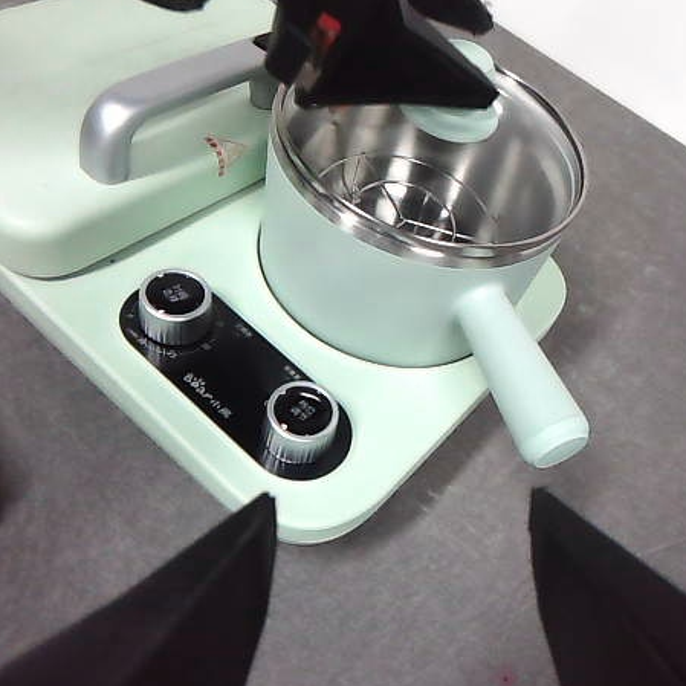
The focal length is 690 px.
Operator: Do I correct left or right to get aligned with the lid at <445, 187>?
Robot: Right.
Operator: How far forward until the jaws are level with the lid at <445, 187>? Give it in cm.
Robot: Roughly 29.7 cm.
